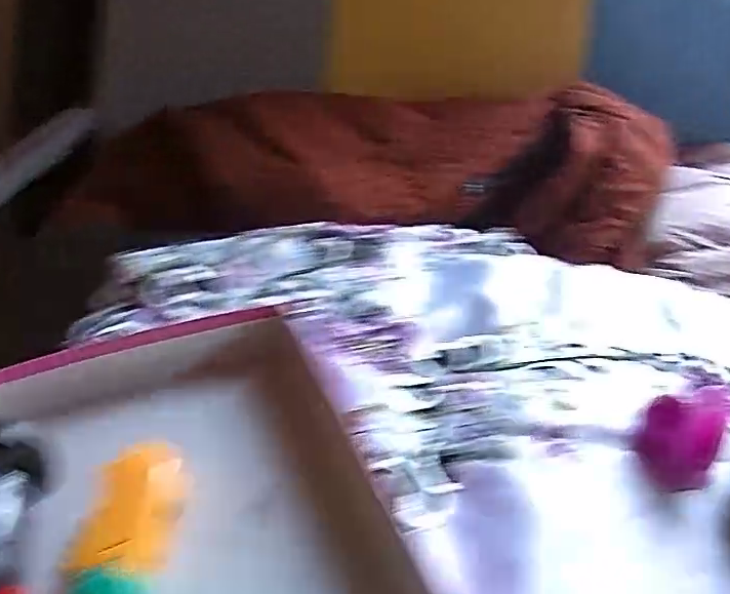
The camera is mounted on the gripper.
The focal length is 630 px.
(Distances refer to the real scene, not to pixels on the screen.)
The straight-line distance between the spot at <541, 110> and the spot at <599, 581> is 68.4 cm.
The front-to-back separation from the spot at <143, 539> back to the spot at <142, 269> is 19.0 cm.
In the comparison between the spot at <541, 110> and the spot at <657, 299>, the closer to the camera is the spot at <657, 299>.
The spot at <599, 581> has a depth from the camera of 24.0 cm.
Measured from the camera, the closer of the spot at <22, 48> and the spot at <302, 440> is the spot at <302, 440>.
